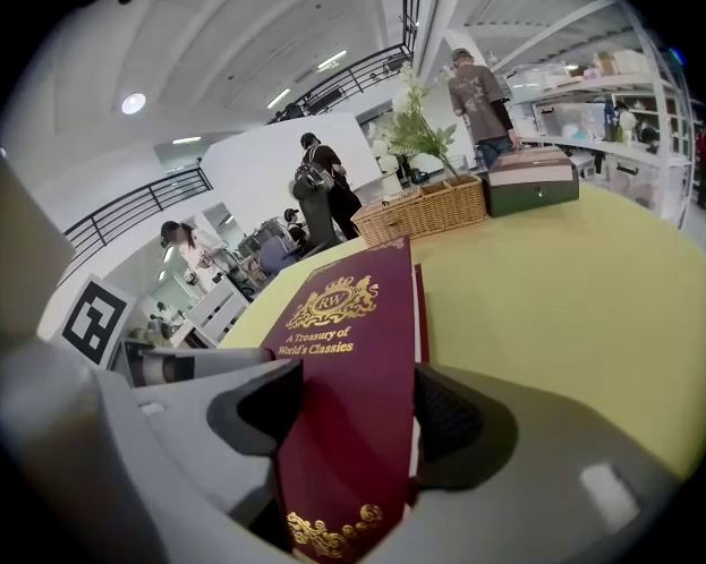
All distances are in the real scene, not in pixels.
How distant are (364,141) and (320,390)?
351.8cm

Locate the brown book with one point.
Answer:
[536, 162]

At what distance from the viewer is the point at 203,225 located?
330.0 cm

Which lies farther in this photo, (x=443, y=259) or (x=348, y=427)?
(x=443, y=259)

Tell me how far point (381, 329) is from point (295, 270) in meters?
0.61

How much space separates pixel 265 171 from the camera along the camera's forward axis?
305.8 centimetres

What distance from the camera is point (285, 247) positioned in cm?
163.3

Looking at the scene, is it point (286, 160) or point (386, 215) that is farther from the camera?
point (286, 160)

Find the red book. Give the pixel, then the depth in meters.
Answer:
(345, 358), 0.098 meters

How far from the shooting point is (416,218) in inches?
14.01

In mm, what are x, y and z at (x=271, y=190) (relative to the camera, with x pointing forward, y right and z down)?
(3299, -1796, -1995)

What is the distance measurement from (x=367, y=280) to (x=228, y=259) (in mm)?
1956

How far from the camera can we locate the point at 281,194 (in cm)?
333.0

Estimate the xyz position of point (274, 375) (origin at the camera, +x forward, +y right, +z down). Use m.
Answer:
(0.067, -0.035, 0.041)

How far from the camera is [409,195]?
1.149 ft

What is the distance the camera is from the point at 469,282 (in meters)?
0.21

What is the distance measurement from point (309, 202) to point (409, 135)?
4.126ft

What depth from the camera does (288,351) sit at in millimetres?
117

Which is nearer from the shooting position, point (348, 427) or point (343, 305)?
point (348, 427)
